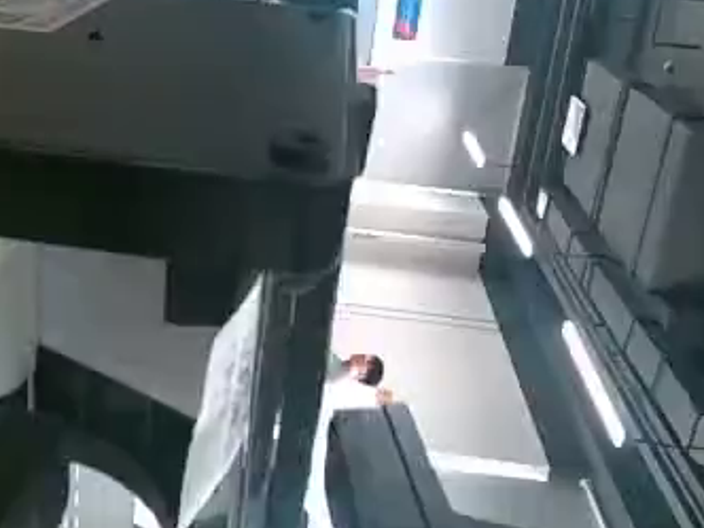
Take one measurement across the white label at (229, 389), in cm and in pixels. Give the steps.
Real span ≈ 5.0 cm
Edge pixels: (204, 506), (251, 288)
Span in pixels = √((251 - 204)² + (506 - 288)²) = 223 px
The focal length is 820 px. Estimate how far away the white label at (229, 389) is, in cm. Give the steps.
Depth = focal length × real span / span in pixels = 820 × 5.0 / 223 = 18.4 cm
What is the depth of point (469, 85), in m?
6.964
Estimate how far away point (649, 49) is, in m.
5.811
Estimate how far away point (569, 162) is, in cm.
683.6
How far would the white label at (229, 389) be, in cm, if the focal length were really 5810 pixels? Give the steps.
Depth = focal length × real span / span in pixels = 5810 × 5.0 / 223 = 130.3 cm
